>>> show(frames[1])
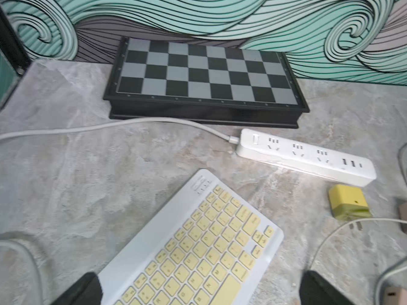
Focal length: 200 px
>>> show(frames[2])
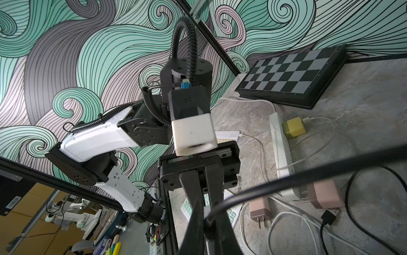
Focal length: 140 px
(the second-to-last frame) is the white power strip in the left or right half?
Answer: right
